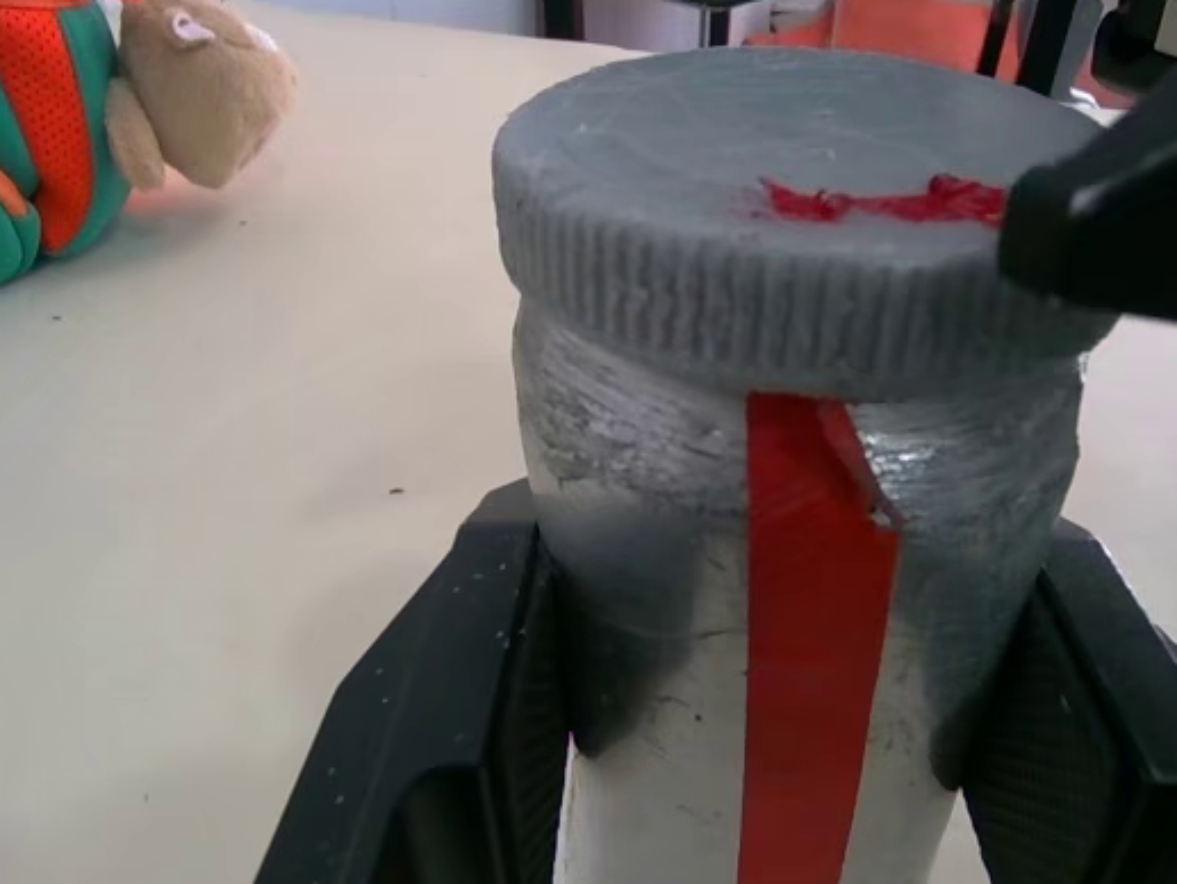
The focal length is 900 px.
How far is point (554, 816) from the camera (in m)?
0.076
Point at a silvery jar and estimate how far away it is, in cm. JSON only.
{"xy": [647, 807], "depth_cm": 7.6}
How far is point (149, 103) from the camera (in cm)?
40.0
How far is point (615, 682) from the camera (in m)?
0.071
